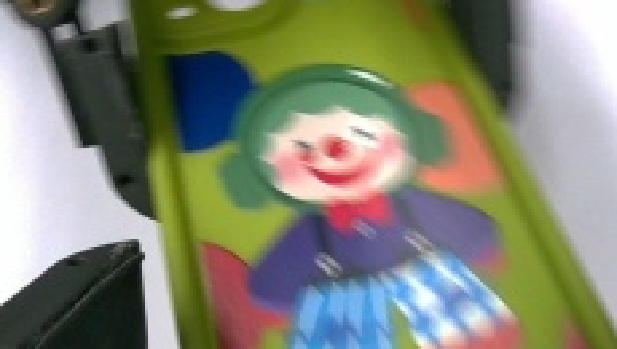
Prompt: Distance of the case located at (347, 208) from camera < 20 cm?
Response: Yes

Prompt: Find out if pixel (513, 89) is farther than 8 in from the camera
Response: No

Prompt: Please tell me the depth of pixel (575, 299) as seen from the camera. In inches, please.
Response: 4 in

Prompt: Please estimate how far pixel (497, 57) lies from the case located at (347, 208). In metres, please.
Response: 0.05 m

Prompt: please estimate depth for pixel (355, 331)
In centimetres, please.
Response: 9 cm

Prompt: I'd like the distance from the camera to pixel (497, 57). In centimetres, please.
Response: 12 cm

